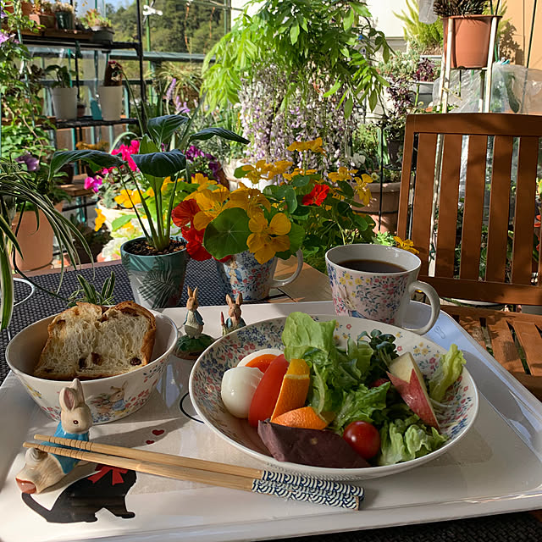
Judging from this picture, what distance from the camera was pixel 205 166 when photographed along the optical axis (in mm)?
2639

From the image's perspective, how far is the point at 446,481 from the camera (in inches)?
18.0

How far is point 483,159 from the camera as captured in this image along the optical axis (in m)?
1.27

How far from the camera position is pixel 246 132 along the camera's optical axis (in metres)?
2.83

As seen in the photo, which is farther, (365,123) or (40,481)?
(365,123)

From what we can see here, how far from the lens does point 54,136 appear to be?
11.3 feet

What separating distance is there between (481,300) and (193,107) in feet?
10.5

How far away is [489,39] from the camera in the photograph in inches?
104

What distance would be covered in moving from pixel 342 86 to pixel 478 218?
152cm

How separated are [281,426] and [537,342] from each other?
3.00 feet

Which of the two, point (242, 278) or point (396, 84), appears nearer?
point (242, 278)

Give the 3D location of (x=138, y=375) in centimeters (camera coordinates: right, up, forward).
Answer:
(-14, -11, 52)

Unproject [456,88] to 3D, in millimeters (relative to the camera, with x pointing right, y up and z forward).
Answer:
(1271, 1248, 3477)

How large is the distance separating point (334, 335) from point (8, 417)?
1.24ft

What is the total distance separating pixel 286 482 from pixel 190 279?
2.04 feet

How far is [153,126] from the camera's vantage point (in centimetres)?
79

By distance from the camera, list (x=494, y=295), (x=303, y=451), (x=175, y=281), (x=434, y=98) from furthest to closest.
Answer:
(x=434, y=98) → (x=494, y=295) → (x=175, y=281) → (x=303, y=451)

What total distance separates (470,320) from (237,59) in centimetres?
189

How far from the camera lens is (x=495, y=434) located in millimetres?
527

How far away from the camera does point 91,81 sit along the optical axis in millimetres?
3682

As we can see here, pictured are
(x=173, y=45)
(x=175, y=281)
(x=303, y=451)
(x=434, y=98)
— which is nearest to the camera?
(x=303, y=451)

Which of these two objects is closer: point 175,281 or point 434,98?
point 175,281

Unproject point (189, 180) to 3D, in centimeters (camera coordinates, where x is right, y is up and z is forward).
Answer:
(-18, 19, 110)
